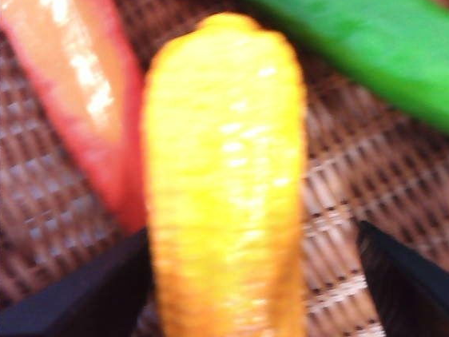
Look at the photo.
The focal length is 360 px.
- If the corn and the long green pepper near (436,61) traded places in a tray, with the long green pepper near (436,61) moving to where the corn is, which way in the image would the long green pepper near (436,61) move, left or right?
[A] left
[B] right
- [A]
- Suppose a tracker confused the two and placed the corn at the long green pepper near (436,61)'s location. In the image, is its error toward the left or right?
[A] right
[B] left
- [A]
- A hand reaching in from which edge of the photo is more likely to knock the brown wicker basket near (434,189), left or right?
[A] left
[B] right
- [B]
- If a crop mistakenly cut the part of the brown wicker basket near (434,189) out of the photo, which half was removed, right or left?
[A] right
[B] left
- [A]
